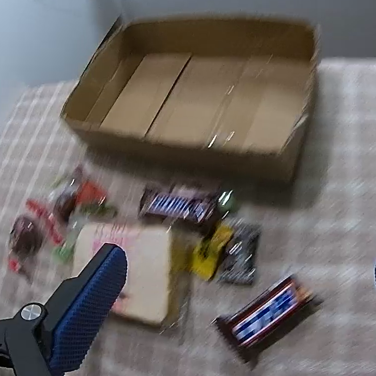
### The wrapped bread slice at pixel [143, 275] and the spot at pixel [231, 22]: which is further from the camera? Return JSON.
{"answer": "spot at pixel [231, 22]"}

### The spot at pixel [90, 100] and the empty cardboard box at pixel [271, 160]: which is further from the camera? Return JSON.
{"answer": "spot at pixel [90, 100]"}

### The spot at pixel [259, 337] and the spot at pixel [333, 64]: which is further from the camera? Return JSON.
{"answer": "spot at pixel [333, 64]"}

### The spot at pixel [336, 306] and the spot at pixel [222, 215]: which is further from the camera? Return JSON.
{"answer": "spot at pixel [222, 215]"}

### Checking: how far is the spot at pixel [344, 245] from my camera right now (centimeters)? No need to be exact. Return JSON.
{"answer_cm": 22}

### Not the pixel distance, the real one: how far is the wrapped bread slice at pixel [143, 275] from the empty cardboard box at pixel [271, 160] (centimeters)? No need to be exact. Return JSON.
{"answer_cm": 14}

